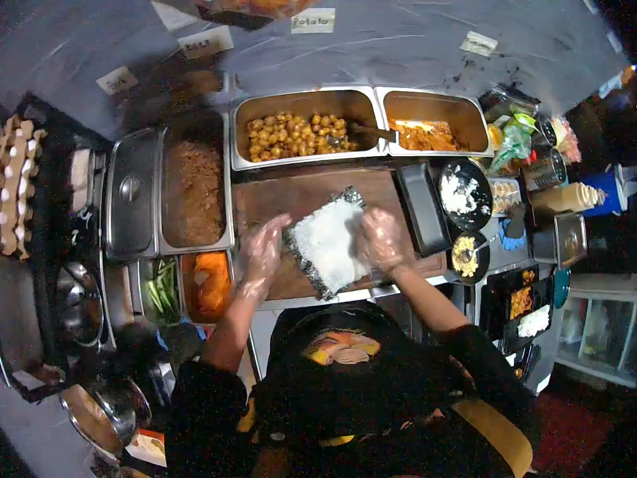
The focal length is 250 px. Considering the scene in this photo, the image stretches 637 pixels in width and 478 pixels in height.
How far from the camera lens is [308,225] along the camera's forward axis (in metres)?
0.555

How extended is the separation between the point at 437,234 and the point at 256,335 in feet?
3.174

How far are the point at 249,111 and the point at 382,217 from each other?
37.4 centimetres

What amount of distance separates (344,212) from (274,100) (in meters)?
0.309

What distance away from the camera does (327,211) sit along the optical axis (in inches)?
22.06

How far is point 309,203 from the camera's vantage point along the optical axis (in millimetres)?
558

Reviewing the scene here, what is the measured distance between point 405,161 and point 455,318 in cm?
37.2

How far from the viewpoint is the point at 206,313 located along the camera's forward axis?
541 mm

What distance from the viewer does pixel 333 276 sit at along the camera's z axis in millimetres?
551

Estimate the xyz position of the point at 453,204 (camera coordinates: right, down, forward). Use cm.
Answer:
(37.6, -9.0, 59.6)

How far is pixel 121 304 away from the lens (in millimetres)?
464

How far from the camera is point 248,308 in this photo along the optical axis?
0.405 metres

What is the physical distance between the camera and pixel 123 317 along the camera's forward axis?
1.556 ft

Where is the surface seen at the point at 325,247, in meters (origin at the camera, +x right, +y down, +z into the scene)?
(0.016, 0.019, 0.553)

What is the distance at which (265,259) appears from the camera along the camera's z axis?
0.415 metres

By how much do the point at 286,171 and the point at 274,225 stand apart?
20.6cm

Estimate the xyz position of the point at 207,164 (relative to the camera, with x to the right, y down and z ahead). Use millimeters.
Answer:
(-265, -179, 527)
